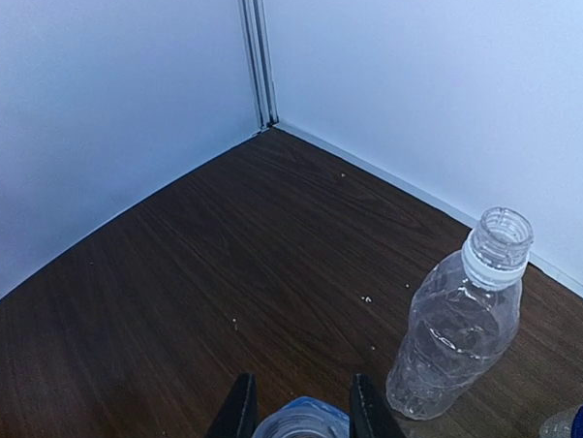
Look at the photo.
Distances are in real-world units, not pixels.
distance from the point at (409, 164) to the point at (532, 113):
207 millimetres.
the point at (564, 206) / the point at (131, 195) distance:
647 millimetres.
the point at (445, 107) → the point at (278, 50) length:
320 millimetres.
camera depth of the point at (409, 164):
461 millimetres.
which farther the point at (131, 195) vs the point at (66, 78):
The point at (131, 195).
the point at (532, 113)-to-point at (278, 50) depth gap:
259 millimetres.
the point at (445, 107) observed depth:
361 millimetres.
